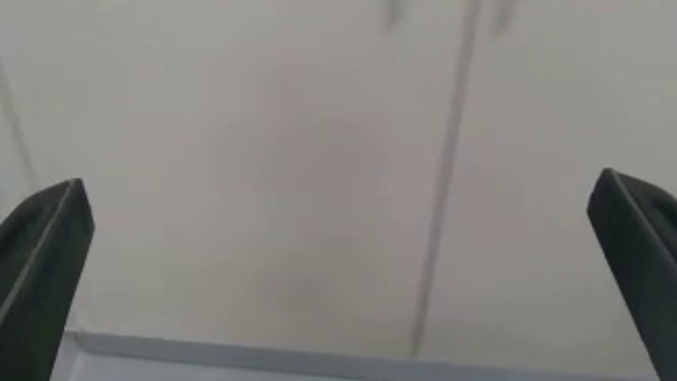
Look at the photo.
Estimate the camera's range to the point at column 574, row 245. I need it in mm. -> Estimated at 644 millimeters.
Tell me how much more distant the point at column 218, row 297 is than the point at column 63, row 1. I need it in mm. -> Around 183 millimeters, I think.
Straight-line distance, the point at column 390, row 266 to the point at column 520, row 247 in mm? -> ~123 millimeters
